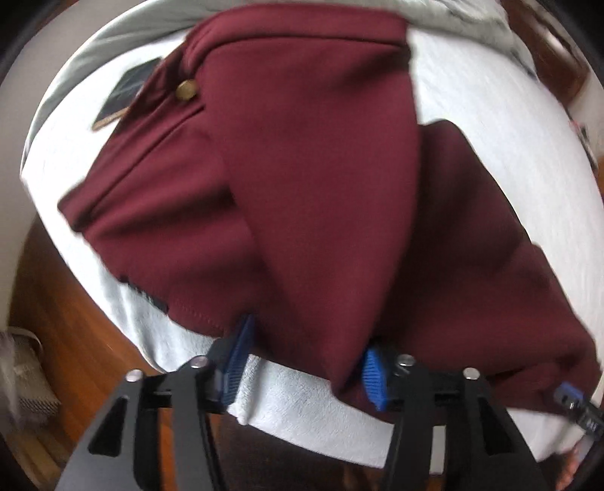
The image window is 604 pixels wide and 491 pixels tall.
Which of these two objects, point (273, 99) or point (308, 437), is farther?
point (308, 437)

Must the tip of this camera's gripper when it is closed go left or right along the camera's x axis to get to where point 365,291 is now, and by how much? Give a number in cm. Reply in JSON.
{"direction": "right", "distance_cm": 2.5}

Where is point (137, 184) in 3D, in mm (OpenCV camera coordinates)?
(-108, -48, 115)

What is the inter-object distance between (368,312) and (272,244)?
0.164 ft

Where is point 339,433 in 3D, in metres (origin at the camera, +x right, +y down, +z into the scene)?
(0.024, 0.120, 0.125)

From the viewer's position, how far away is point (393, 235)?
8.6 centimetres

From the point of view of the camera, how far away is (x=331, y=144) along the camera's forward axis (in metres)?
0.09

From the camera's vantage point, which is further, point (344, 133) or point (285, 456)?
point (285, 456)

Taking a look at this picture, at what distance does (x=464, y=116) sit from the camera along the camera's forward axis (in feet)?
0.71

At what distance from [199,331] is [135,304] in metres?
0.05

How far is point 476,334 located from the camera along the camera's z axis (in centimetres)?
10.0

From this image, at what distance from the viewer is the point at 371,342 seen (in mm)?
93

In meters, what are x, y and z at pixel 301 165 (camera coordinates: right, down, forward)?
(-0.001, -0.039, 0.093)

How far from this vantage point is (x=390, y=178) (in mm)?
86

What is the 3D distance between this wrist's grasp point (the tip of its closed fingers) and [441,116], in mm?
277

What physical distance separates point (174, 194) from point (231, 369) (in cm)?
9.5

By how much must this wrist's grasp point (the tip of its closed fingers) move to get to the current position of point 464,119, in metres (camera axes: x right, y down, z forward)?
(0.216, -0.222, 0.083)

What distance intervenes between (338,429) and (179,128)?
230mm

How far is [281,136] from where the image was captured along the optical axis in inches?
3.63

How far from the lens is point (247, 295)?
0.11 meters

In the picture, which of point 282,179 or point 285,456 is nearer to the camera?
point 282,179

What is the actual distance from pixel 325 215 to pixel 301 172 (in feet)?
0.07

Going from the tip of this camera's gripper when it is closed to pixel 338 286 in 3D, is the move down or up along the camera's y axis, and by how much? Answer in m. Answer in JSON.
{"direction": "up", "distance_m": 0.023}

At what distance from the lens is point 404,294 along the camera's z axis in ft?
0.37
